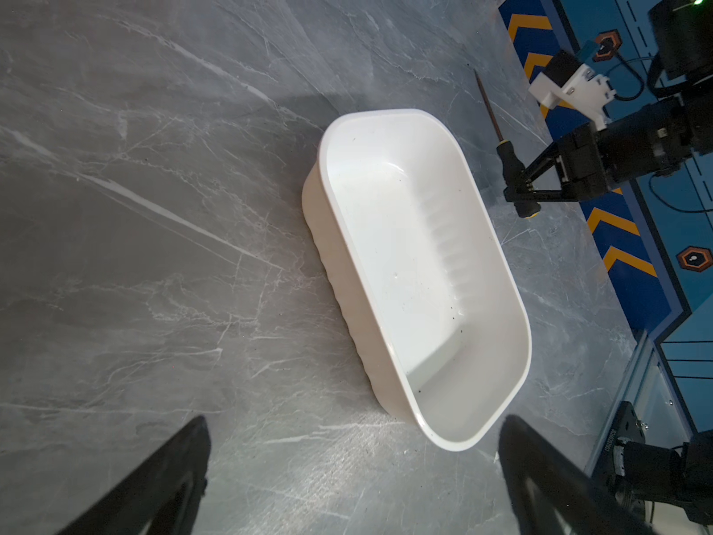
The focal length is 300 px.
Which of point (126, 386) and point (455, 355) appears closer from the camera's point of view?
point (126, 386)

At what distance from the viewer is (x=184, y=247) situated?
20.3cm

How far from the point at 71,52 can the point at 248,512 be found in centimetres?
29.7

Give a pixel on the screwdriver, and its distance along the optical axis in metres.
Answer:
(511, 166), 0.373 metres

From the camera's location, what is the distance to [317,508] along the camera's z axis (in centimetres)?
21.5

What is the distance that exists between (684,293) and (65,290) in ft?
2.881

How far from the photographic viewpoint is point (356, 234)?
27.8cm

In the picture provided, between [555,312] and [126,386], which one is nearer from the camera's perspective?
[126,386]

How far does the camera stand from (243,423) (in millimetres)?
201

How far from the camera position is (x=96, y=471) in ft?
0.529

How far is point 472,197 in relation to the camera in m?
0.293

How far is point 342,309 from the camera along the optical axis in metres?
0.248

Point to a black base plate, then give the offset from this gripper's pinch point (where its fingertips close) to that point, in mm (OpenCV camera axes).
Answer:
[607,446], offset (367, 195, 341)

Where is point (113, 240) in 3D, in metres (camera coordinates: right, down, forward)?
(-0.148, -0.016, 0.184)

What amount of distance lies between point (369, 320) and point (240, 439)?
0.364 ft

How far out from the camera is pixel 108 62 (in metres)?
0.202

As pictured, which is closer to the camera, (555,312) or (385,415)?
(385,415)

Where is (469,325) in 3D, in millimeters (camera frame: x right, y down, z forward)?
(126, 60, 330)

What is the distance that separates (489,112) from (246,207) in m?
0.414
